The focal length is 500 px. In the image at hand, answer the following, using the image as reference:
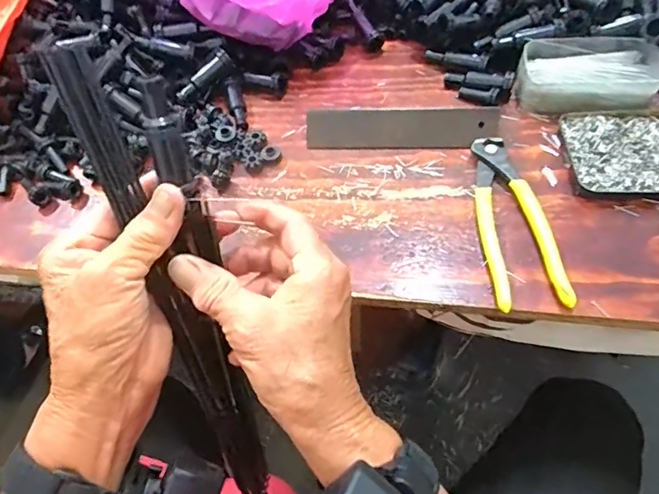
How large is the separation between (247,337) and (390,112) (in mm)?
295

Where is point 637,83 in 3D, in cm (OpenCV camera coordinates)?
(27.4, -14.6, 45.4)

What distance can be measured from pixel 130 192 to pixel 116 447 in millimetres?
135

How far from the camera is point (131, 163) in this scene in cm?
27.4

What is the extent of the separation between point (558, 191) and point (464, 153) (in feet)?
0.283

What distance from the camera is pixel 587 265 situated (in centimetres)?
39.6

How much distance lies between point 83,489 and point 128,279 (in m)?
0.105

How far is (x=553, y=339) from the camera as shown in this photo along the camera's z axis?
0.441 m

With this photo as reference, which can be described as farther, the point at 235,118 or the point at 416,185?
the point at 235,118

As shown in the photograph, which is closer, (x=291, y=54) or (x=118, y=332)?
(x=118, y=332)

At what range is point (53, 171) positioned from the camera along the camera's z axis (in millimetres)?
478

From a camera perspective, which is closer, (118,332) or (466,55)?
(118,332)

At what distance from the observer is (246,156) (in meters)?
0.472

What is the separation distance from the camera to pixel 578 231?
41.0cm

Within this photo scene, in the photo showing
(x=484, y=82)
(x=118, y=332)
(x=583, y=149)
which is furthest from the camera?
(x=484, y=82)

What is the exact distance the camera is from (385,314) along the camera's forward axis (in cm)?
92.6

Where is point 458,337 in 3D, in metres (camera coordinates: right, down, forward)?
(0.278, 0.196, 1.090)

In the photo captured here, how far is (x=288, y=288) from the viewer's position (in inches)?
10.48

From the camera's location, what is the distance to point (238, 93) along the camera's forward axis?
20.10 inches

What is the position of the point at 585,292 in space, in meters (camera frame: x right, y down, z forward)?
(0.194, 0.034, 0.386)

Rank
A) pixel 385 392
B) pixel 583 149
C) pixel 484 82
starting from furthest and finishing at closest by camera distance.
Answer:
pixel 385 392 > pixel 484 82 > pixel 583 149

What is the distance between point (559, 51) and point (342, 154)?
0.753ft

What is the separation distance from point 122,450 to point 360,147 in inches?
12.91
